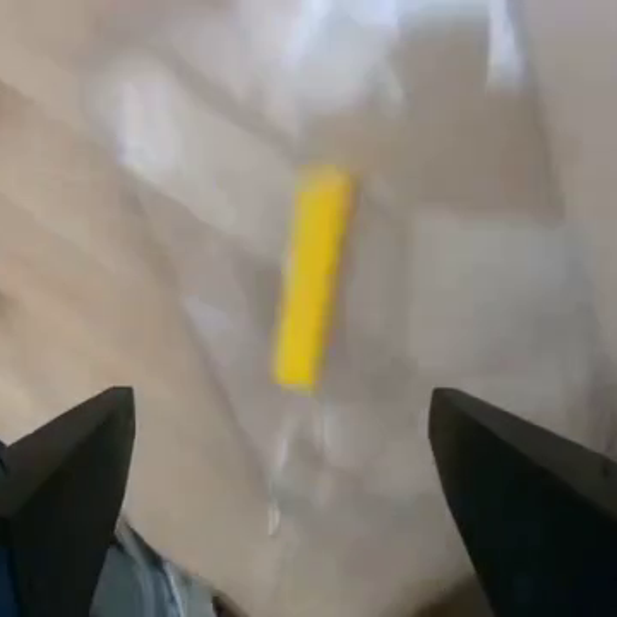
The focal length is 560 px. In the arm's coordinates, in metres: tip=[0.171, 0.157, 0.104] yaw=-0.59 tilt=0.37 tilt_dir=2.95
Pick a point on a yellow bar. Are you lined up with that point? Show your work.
Yellow bar: pixel (312, 273)
Spot straight below the gripper: (361, 226)
Error right in the picture ≈ -0.015 m
Error up in the picture ≈ -0.019 m
Picture right, in the arm's axes = (cos(yaw), sin(yaw)) = (cos(-0.59), sin(-0.59)) = (0.831, -0.556)
Picture up, in the arm's axes = (-sin(yaw), cos(yaw)) = (0.556, 0.831)
Move = error right × picture right + error up × picture up = -0.015 × (0.831, -0.556) + (-0.019) × (0.556, 0.831) = (-0.023, -0.007) m
New position = tip + move = (0.171, 0.157) + (-0.023, -0.007) = (0.148, 0.150) m
Distance to move = √((-0.023)² + (-0.007)²) = 0.024 m
Lined up (within 0.02 m)? 0.024 ≥ 0.02, so no
